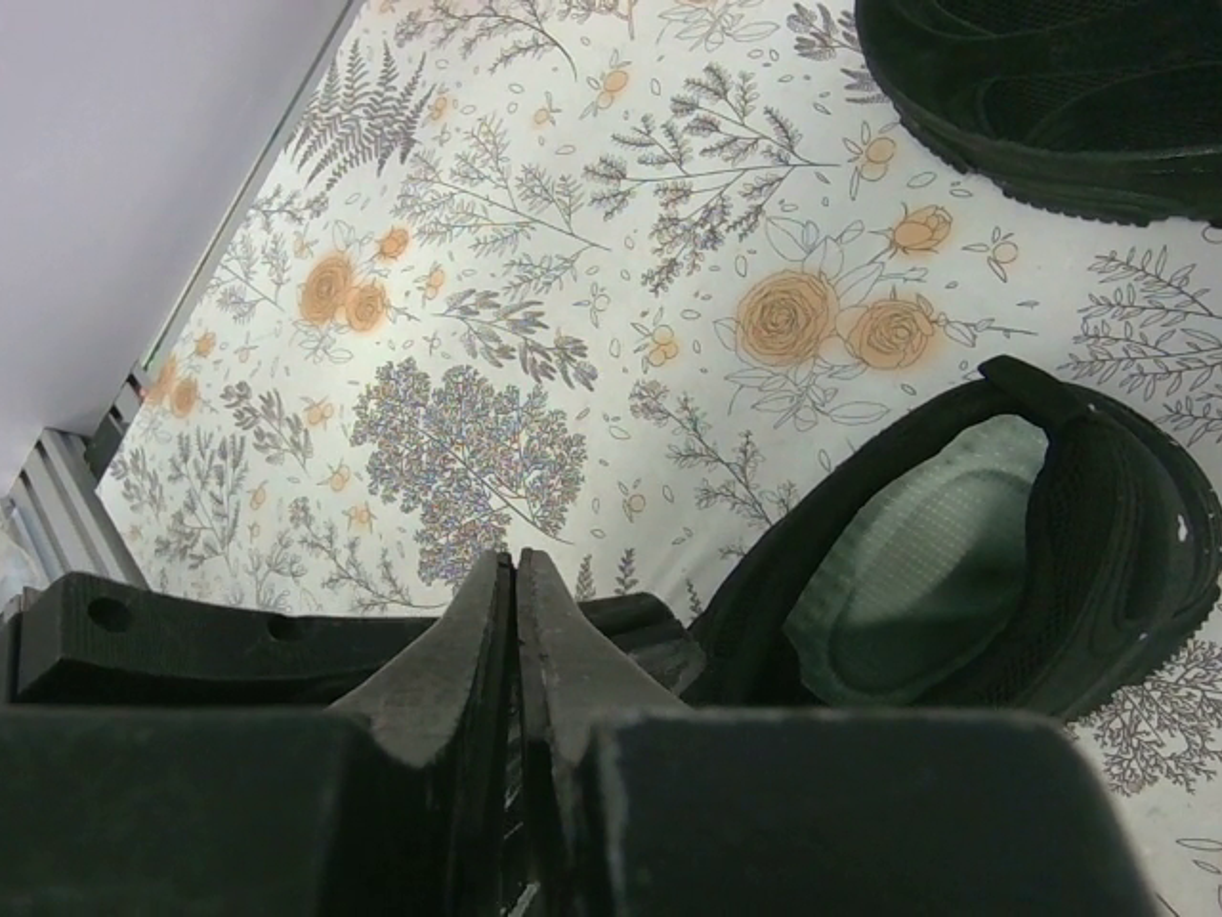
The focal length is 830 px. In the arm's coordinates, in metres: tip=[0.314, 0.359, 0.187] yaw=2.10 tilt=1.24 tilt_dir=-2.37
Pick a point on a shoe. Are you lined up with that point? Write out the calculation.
Shoe: at (986, 574)
Where the gripper would land if lowered vertically: (812, 638)
Offset right in the picture ~ 0.062 m
Offset up in the picture ~ 0.010 m
Picture right, in the arm's axes = (cos(yaw), sin(yaw)) = (cos(2.10), sin(2.10)) = (-0.505, 0.863)
Picture up, in the arm's axes = (-sin(yaw), cos(yaw)) = (-0.863, -0.505)
Move = offset right * picture right + offset up * picture up = 0.062 * (-0.505, 0.863) + 0.010 * (-0.863, -0.505) = (-0.040, 0.048) m
New position = tip + move = (0.314, 0.359) + (-0.040, 0.048) = (0.274, 0.407) m
Length of the move = sqrt((-0.040)**2 + 0.048**2) = 0.062 m
Lined up (within 0.02 m)? 0.062 >= 0.02, so no
